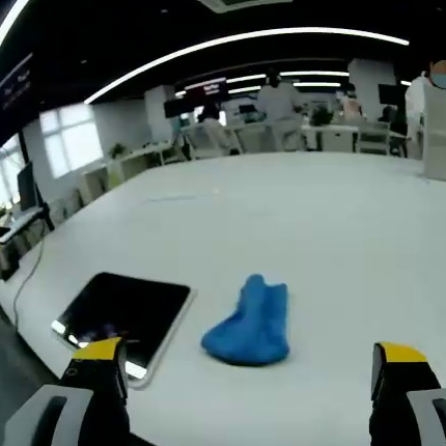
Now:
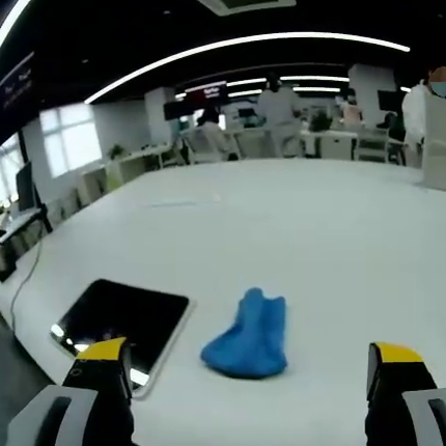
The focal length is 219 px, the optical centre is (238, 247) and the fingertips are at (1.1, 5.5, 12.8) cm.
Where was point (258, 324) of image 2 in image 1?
[260, 311]
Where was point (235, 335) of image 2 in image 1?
[237, 322]
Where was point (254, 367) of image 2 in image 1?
[256, 354]
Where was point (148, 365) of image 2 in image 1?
[147, 358]
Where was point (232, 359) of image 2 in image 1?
[234, 345]
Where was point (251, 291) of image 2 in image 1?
[252, 278]
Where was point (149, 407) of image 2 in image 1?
[148, 398]
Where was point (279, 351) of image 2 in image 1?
[281, 337]
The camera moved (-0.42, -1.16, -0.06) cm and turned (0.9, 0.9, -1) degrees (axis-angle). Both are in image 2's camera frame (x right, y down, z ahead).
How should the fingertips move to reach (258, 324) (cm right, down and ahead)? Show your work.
Same point in image 1: (260, 311)
Lens distortion: small
Without the rotation = (260, 311) rotated by (-0.9, -0.9, 1) degrees = (255, 315)
Disparity in y = 315 - 324 = -9 px, too small to triangulate
Depth ≈ 22.8 cm
Right of the camera ≈ 2.2 cm
Down from the camera ≈ 8.4 cm
Offset = (right, down, depth) - fingertips = (2.2, 8.4, 22.8) - (1.1, 5.5, 12.8) = (1.1, 2.9, 10.0) cm
Between the fingers? no
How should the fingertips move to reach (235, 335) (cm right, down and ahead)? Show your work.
Same point in image 1: (237, 322)
Lens distortion: small
Without the rotation = (237, 322) rotated by (-0.9, -0.9, 1) degrees = (232, 326)
Disparity in y = 326 - 335 = -9 px, too small to triangulate
Depth ≈ 22.1 cm
Right of the camera ≈ -0.3 cm
Down from the camera ≈ 9.5 cm
Offset = (right, down, depth) - fingertips = (-0.3, 9.5, 22.1) - (1.1, 5.5, 12.8) = (-1.4, 4.0, 9.3) cm
Between the fingers? no
